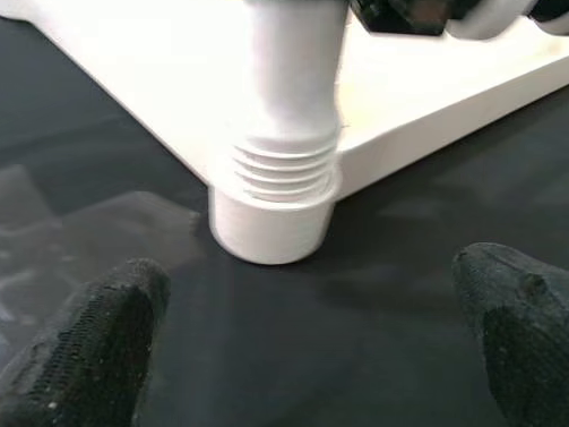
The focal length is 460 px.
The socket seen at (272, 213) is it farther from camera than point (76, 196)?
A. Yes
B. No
B.

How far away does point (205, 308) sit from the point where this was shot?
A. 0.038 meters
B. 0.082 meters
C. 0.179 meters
C.

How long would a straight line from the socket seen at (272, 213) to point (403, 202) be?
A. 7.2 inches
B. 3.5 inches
B.

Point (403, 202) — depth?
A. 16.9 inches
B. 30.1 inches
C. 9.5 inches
C.

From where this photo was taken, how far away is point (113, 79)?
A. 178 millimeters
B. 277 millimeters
B.

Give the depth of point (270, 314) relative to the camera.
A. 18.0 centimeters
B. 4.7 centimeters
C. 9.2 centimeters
A.

